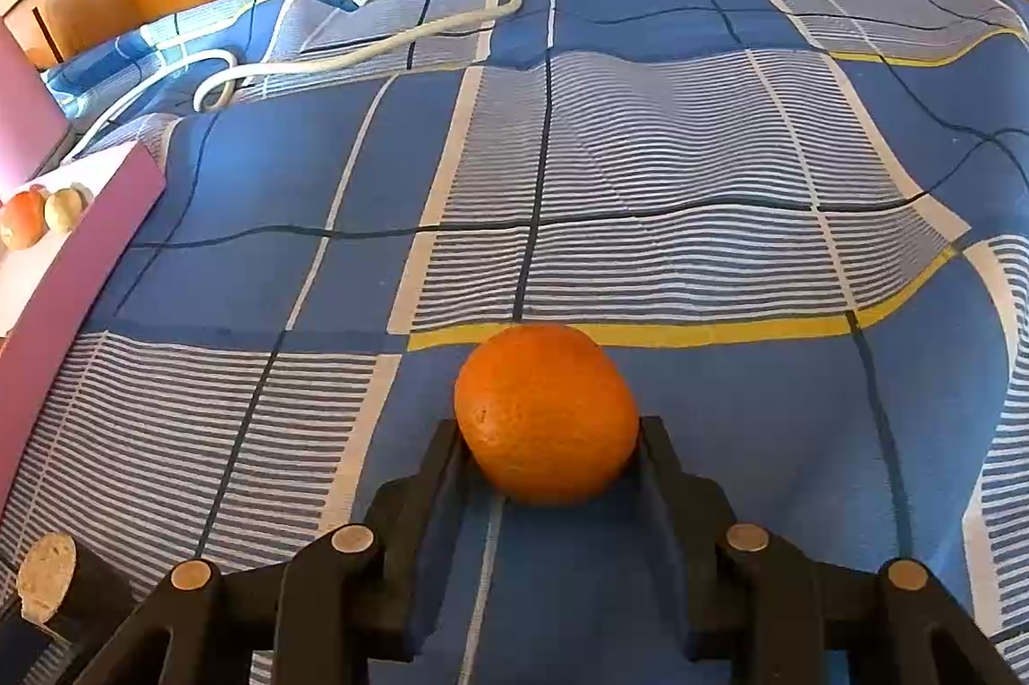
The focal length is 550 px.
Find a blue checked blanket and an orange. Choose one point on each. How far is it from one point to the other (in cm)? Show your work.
Blue checked blanket: pixel (929, 278), depth ≈ 12.5 cm
Orange: pixel (547, 415), depth ≈ 10.3 cm
Offset across the image ≈ 10.9 cm
Depth offset = 12.5 - 10.3 = 2.2 cm
Distance = sqrt(offset across the image^2 + depth offset^2) = sqrt(10.9^2 + 2.2^2) = 11.1 cm
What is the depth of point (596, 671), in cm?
8.9
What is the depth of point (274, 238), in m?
0.193
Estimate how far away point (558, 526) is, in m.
0.112
